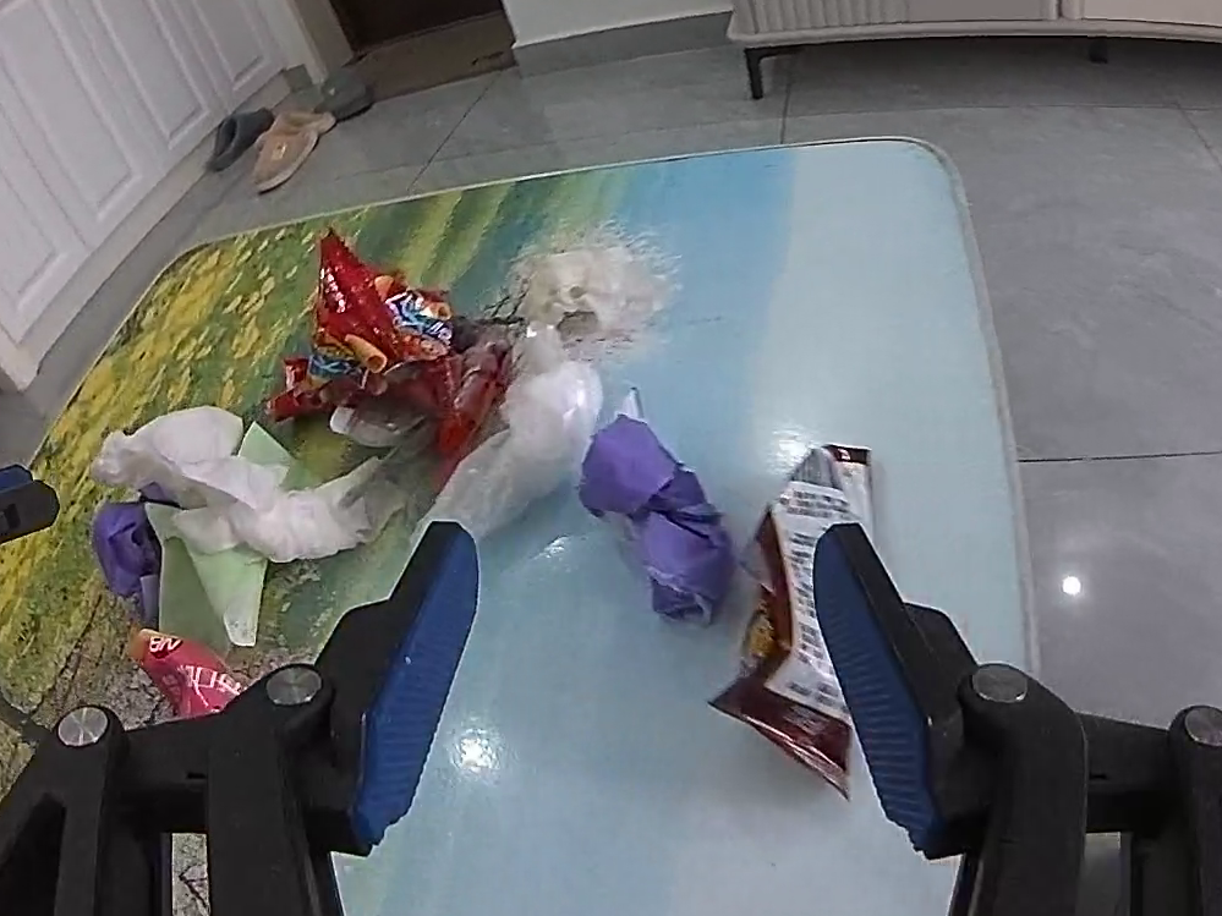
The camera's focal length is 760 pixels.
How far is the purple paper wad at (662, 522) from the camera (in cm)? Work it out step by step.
Actual size ≈ 6.5 cm
Edges: (599, 430), (717, 604)
Size in pixels = sqrt((717 - 599)^2 + (604 - 430)^2) = 210 px
Depth = focal length * actual size / size in pixels = 760 * 6.5 / 210 = 23.5 cm
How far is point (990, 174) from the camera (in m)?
1.10
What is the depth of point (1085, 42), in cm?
136.5
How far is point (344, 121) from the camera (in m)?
2.02
